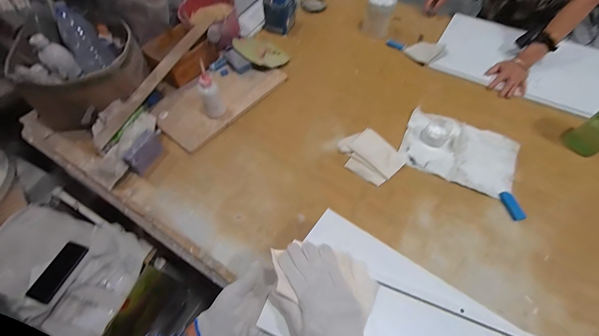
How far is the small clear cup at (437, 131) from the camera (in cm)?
75.6
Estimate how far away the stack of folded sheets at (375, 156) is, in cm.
72.7
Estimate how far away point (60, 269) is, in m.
0.800
